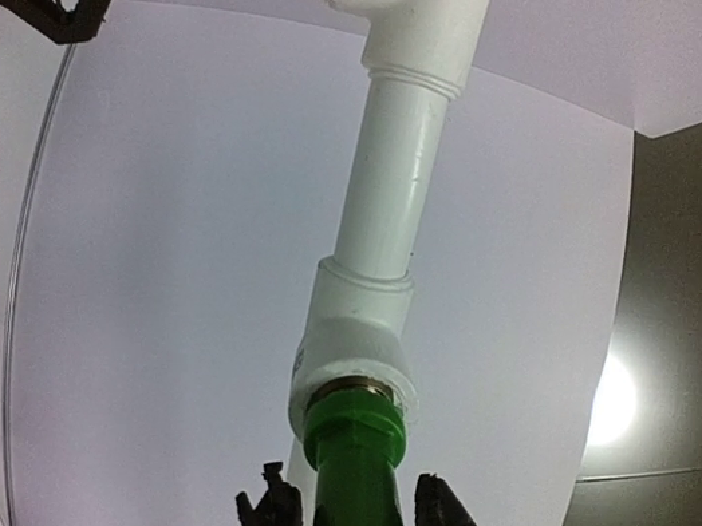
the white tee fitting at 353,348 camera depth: 132 millimetres
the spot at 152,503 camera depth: 553 millimetres
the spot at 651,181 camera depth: 743 millimetres
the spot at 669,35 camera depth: 430 millimetres
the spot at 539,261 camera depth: 677 millimetres
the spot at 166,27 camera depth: 567 millimetres
